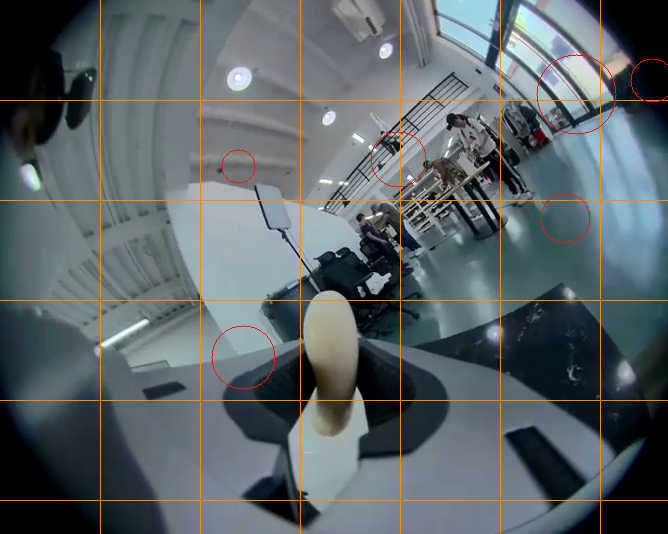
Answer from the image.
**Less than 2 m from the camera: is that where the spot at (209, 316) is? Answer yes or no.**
No

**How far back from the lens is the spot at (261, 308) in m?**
1.49

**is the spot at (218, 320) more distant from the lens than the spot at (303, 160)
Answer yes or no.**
No

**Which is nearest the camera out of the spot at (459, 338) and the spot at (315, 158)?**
spot at (459, 338)

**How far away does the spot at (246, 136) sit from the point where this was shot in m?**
4.00

